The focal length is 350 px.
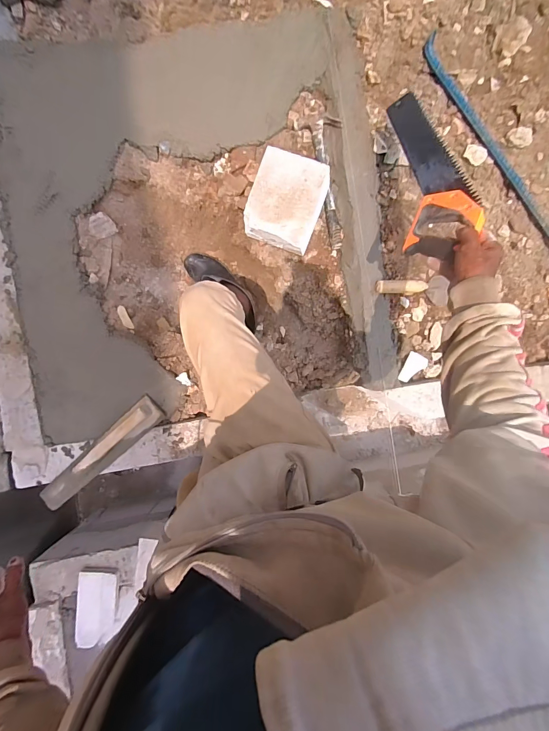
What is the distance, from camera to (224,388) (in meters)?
0.57

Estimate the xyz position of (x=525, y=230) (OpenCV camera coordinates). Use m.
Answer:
(0.693, -0.375, 0.980)

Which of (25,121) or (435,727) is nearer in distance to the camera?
(435,727)

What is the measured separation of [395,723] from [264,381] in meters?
0.48

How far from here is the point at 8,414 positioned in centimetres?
95.2

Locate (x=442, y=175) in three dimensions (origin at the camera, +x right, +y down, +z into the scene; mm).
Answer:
(316, -356, 665)

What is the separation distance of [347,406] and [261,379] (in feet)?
2.24

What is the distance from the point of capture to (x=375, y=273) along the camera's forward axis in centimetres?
95.7

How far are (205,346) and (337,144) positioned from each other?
2.446 feet

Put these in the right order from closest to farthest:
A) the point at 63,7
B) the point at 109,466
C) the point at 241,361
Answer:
1. the point at 241,361
2. the point at 109,466
3. the point at 63,7

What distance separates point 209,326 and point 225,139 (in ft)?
2.27

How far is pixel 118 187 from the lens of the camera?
100.9cm

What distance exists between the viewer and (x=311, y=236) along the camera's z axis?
3.249 ft

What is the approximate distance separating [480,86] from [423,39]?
0.688 ft

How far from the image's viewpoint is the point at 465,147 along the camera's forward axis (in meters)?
0.99

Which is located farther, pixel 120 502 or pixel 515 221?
pixel 120 502

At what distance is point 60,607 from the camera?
0.94 metres

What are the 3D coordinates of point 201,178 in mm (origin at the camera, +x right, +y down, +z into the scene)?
(-209, -534, 1013)

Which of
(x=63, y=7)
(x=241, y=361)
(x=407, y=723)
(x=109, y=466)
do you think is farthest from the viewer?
(x=63, y=7)

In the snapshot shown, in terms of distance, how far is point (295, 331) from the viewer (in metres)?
1.14

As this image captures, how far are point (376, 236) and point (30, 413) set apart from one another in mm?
1056

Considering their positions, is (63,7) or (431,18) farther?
(63,7)

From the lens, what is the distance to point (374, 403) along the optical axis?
1.18 metres
